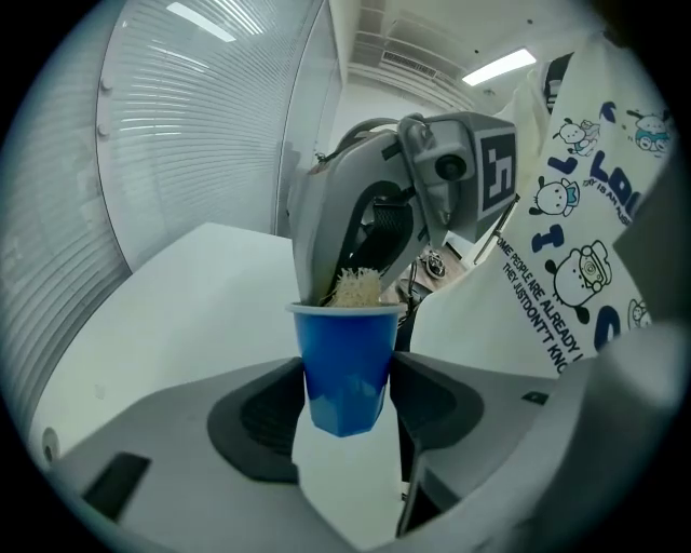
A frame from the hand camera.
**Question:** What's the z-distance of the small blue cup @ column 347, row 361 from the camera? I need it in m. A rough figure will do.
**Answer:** about 0.06 m

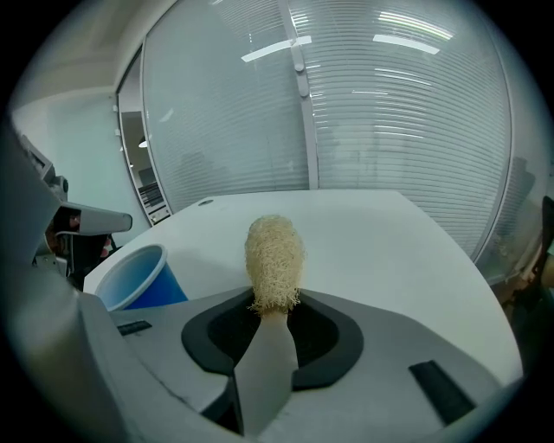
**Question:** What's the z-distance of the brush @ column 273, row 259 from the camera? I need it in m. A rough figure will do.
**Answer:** about 0.10 m

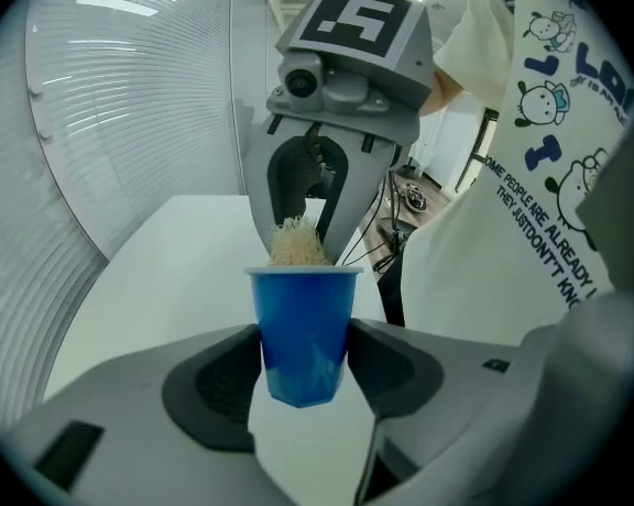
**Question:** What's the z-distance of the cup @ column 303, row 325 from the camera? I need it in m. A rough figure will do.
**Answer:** about 0.07 m

